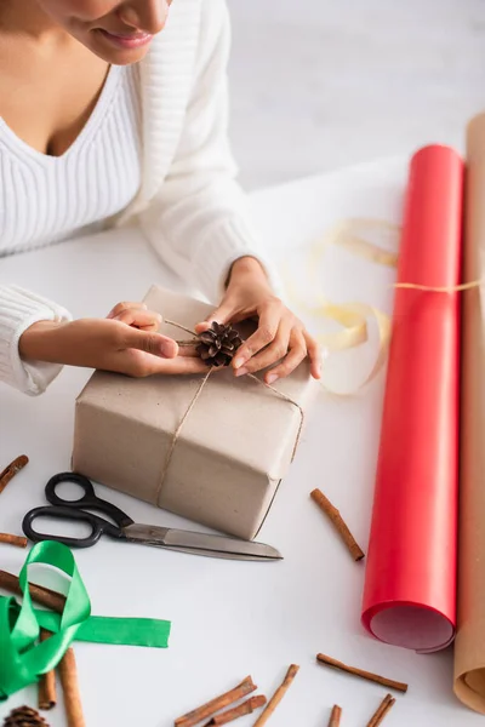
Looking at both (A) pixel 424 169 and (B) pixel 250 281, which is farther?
(A) pixel 424 169

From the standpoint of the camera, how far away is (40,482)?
2.63ft

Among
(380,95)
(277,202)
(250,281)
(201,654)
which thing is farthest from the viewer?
(380,95)

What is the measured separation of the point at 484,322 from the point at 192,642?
17.3 inches

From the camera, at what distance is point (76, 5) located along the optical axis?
0.69 meters

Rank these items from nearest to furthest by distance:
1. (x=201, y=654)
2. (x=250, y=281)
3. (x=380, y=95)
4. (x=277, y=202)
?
(x=201, y=654) < (x=250, y=281) < (x=277, y=202) < (x=380, y=95)

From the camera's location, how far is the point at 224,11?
1.01m

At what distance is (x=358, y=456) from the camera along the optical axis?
2.87 feet

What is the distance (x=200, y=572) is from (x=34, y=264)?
0.40 metres

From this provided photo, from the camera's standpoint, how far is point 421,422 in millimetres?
843

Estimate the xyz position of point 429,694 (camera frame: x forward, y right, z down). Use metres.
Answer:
(0.72, 0.15, 0.26)

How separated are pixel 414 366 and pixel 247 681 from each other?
348 millimetres

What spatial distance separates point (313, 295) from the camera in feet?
3.38

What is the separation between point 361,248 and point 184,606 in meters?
0.52

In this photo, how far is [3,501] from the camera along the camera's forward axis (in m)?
0.78

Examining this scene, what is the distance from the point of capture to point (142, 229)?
1.06 metres

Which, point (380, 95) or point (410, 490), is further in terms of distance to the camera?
point (380, 95)

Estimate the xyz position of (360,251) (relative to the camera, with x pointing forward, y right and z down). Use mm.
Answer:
(1090, 139, -132)

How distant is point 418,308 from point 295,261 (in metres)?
0.17

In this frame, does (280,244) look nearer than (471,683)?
No

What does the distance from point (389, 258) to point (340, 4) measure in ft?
3.97

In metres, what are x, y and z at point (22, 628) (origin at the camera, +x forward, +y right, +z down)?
(0.68, -0.16, 0.19)

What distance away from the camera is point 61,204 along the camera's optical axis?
965 mm
